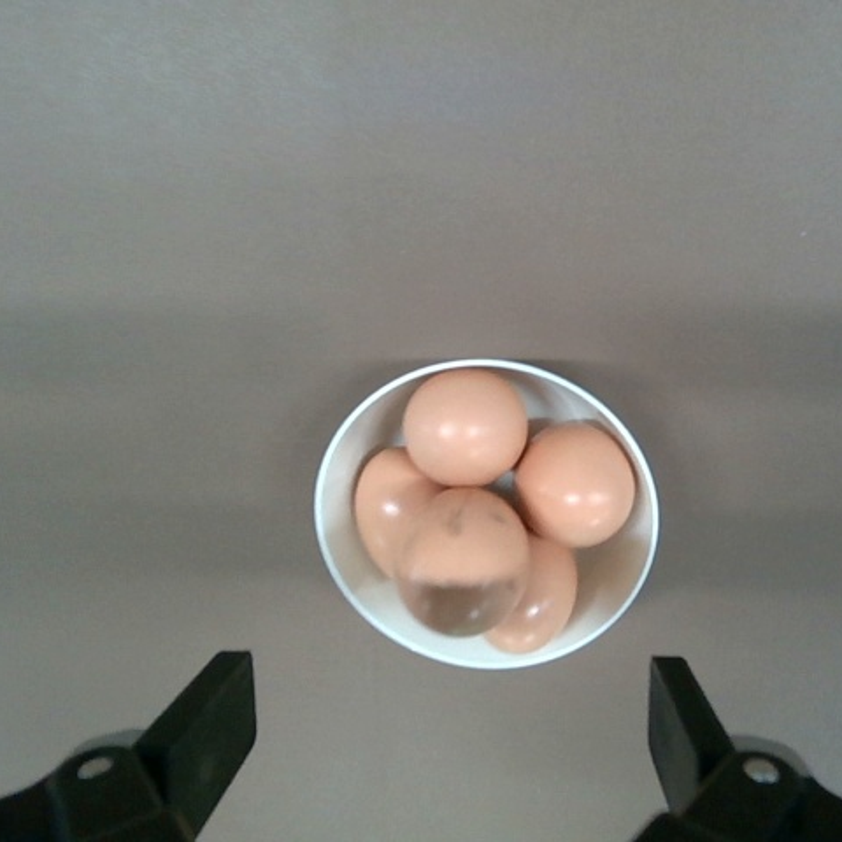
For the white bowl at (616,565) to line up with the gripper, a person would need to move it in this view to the left.
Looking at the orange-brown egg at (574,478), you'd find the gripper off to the left in this shot.
